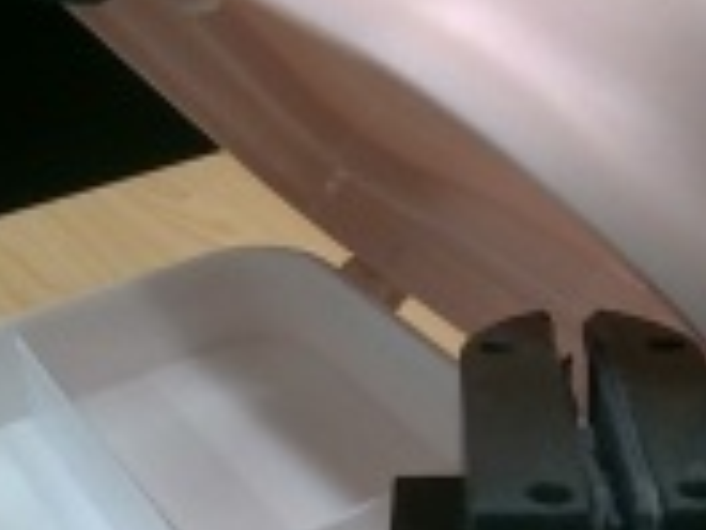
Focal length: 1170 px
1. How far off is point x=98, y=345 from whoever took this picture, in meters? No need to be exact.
0.31 meters
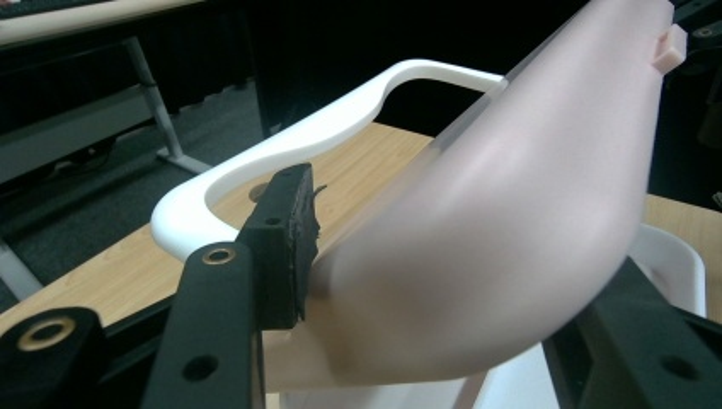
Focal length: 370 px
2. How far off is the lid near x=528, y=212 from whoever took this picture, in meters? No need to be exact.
0.06 meters
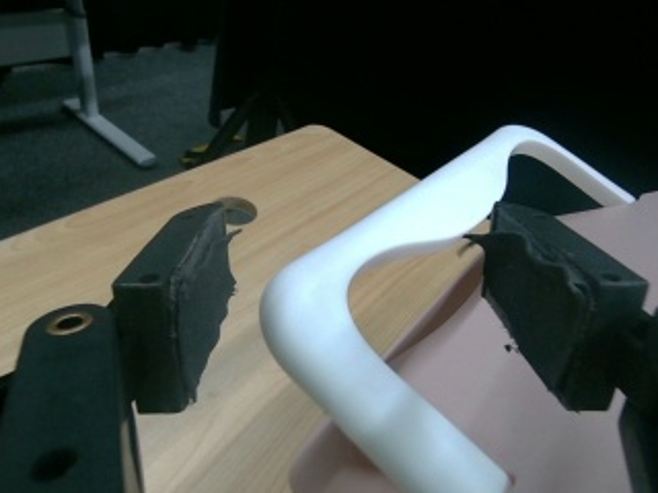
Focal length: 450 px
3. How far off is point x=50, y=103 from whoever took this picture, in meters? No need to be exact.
1.77 meters
